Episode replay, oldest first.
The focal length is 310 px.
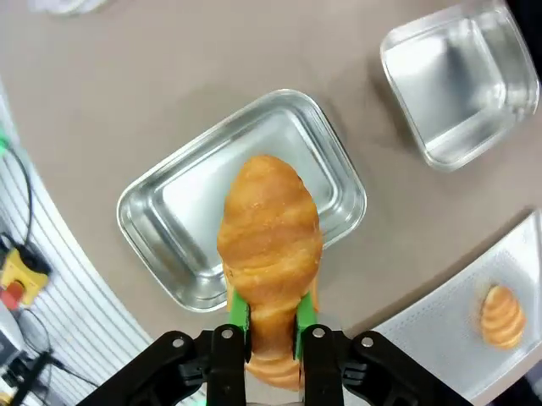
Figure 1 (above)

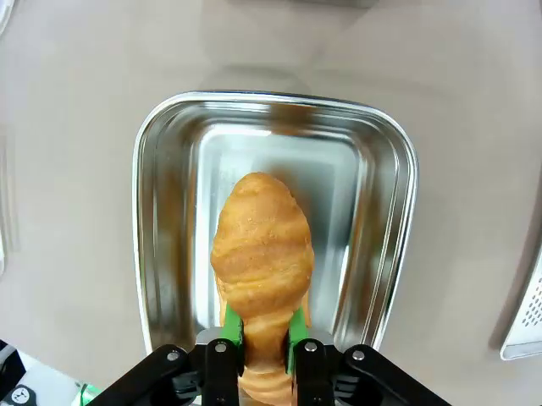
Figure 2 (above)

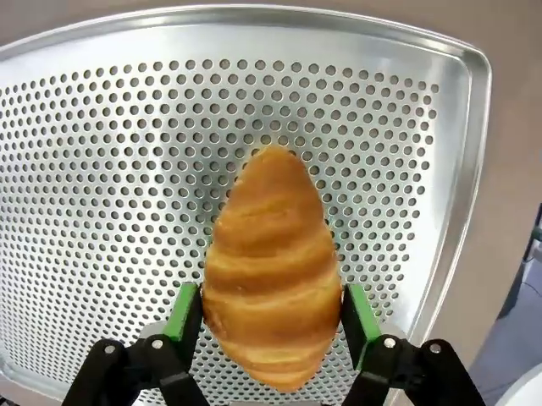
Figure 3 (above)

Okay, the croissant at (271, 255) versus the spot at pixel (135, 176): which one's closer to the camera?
The croissant at (271, 255)
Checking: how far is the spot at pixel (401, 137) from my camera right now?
~14.7 cm
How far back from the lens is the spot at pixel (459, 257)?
~17.2 cm
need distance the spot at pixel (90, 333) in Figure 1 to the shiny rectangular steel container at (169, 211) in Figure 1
~39.3 cm
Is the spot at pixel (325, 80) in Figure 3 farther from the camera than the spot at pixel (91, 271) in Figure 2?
No
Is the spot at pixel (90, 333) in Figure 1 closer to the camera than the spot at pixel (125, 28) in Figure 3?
No
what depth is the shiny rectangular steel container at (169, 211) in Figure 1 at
~28.3 cm
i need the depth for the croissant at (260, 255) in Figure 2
~11.6 cm
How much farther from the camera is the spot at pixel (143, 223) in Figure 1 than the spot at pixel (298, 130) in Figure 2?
9.2 cm
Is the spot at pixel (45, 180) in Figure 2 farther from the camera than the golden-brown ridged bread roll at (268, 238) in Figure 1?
Yes
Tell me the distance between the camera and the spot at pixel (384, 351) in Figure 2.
~20.9 cm
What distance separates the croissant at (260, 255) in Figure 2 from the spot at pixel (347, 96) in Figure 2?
~10.6 cm
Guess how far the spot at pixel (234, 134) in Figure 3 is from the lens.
~14.3 cm
